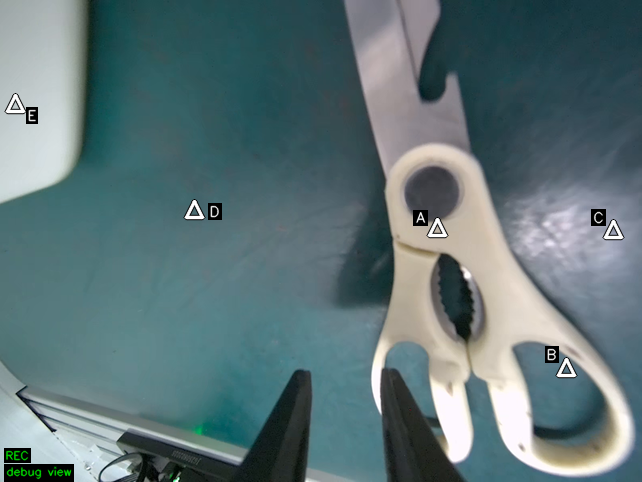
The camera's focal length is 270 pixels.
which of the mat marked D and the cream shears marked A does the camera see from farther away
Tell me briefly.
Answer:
The farther one is the mat.
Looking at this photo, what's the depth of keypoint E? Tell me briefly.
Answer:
It's roughly 0.092 metres from the lens.
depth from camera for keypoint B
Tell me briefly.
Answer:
It's 0.089 metres away.
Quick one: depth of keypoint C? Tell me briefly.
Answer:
Looks like 0.070 metres.
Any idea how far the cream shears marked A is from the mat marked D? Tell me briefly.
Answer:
It's about 0.098 metres.
